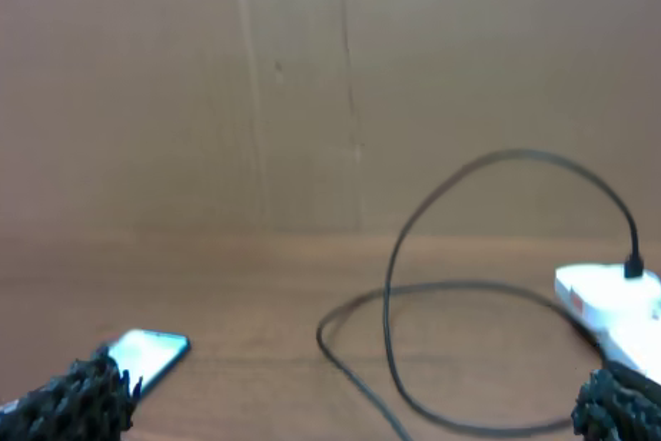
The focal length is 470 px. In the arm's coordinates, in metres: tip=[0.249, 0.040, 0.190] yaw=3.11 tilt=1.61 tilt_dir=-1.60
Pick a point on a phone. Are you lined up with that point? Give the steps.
Phone: pixel (148, 354)
Going straight down, the gripper lands: below the picture
Gap right in the picture ≈ -0.221 m
Gap up in the picture ≈ 0.270 m
Picture right, in the arm's axes = (cos(yaw), sin(yaw)) = (cos(3.11), sin(3.11)) = (-1.000, 0.032)
Picture up, in the arm's axes = (-sin(yaw), cos(yaw)) = (-0.032, -1.000)
Move = gap right × picture right + gap up × picture up = -0.221 × (-1.000, 0.032) + 0.270 × (-0.032, -1.000) = (0.212, -0.277) m
Target = tip + move = (0.249, 0.040) + (0.212, -0.277) = (0.461, -0.237) m
Distance to move = √(0.212² + (-0.277)²) = 0.349 m
Lined up (within 0.02 m)? 0.349 ≥ 0.02, so no
